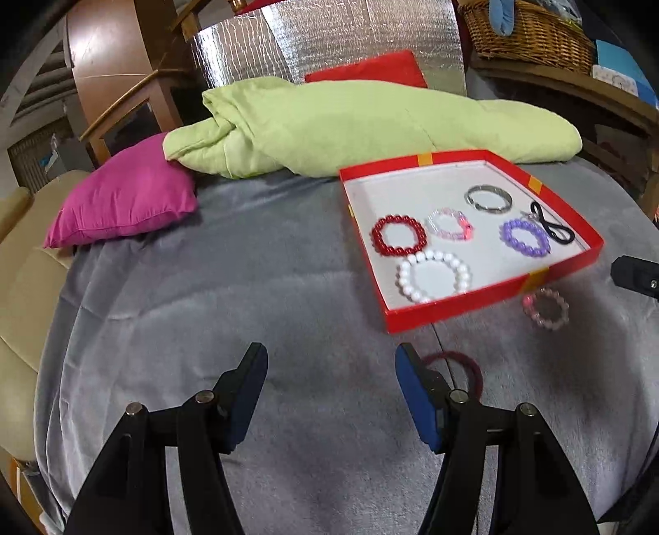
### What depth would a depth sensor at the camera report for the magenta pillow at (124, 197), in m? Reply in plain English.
Depth: 0.351 metres.

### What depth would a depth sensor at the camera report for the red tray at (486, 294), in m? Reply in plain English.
Depth: 0.165 metres.

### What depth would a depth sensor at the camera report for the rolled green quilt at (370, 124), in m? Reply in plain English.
Depth: 0.331 metres.

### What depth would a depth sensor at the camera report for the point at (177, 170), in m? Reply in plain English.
Depth: 0.384 metres.

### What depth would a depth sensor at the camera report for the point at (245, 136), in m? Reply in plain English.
Depth: 0.346 metres.

